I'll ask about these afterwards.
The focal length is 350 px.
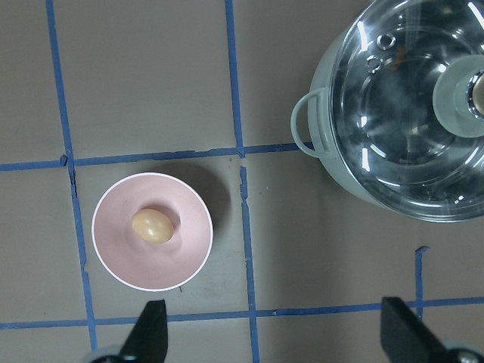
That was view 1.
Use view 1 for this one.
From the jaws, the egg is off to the left as seen in the photo.
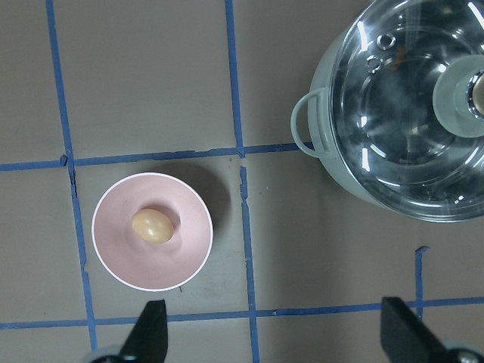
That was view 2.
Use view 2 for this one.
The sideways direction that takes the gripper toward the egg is left.
